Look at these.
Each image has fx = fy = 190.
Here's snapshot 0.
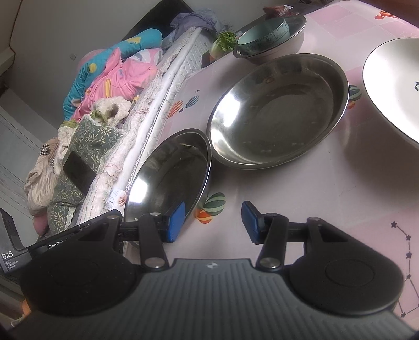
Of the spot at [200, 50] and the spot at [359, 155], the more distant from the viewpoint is the spot at [200, 50].
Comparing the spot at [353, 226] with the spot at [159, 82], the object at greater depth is the spot at [159, 82].
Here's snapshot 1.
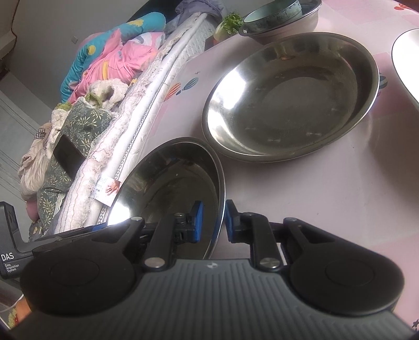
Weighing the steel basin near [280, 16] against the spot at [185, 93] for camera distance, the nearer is the steel basin near [280, 16].
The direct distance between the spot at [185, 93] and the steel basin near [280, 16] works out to 0.247 meters.
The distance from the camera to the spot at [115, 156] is 0.426 meters.
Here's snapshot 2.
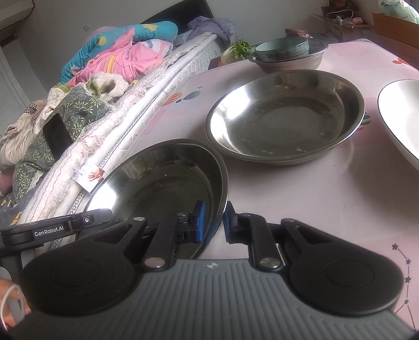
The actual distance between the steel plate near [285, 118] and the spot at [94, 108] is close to 0.495 meters.
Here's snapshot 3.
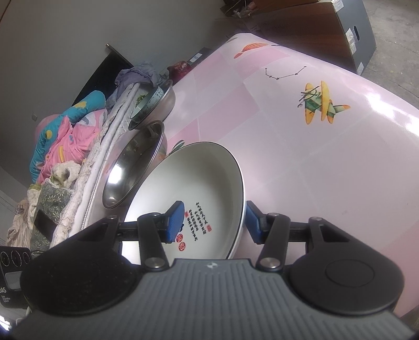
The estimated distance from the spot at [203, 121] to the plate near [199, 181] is 0.155 meters.
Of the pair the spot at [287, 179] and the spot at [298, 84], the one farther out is the spot at [298, 84].
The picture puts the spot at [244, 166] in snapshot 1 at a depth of 0.193 meters.
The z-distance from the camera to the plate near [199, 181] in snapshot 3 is 0.191 meters.
